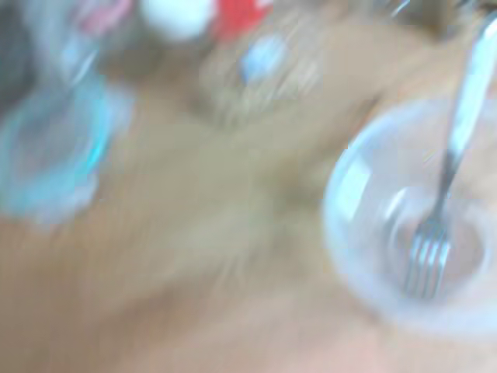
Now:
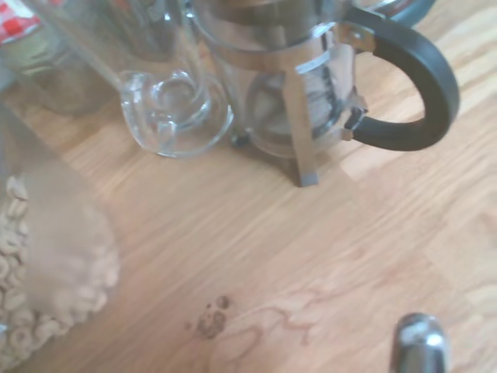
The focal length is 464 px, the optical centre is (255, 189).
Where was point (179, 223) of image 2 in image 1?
[354, 63]
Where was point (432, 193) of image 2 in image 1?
out of view
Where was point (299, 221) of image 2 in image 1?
[430, 69]
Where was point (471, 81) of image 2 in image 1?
out of view
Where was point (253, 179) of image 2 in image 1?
[406, 46]
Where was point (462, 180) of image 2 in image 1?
out of view
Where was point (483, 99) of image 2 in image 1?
out of view
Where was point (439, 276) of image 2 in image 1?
out of view
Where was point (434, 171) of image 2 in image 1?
out of view
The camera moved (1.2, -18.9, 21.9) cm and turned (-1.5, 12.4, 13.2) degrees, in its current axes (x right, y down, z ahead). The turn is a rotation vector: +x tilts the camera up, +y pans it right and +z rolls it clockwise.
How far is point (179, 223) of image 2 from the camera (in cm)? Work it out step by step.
Same point in image 1: (354, 63)
Lens distortion: small
With the camera's turn undone = (354, 63) rotated by (1.5, -12.4, -13.2) degrees = (221, 44)
Parallax in y = 44 − 223 = -179 px
Pixels from centre = 44 − 189 = -145 px
Depth = (focal length × move down − pixels from centre × move ahead) / parallax = (464 × (-18.9) − (-145) × 21.9) / (-179) = (-8769.6 − (-3175.5)) / (-179) = -5594.1 / (-179) = 31.3 cm
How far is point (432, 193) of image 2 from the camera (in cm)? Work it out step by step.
Same point in image 1: out of view, so can't triangulate
Depth by eye ≈ 29.8 cm
